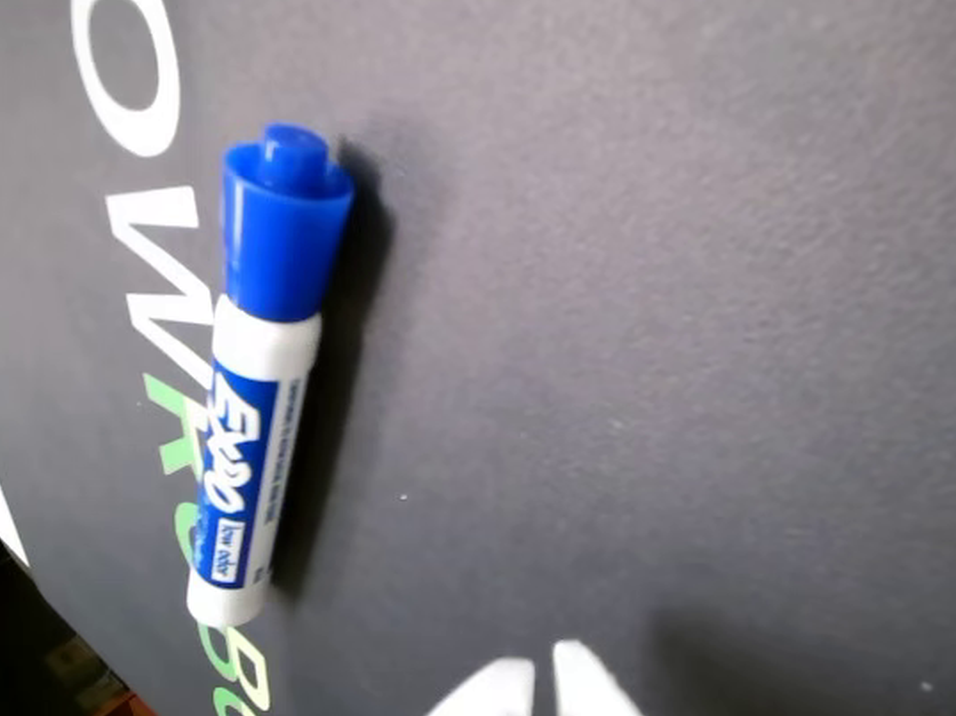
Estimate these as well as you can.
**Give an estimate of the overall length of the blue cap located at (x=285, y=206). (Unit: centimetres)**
3.0 centimetres.

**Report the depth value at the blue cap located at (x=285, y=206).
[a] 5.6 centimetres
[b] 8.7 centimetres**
[b] 8.7 centimetres

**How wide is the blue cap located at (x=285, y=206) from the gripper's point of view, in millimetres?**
17 millimetres.

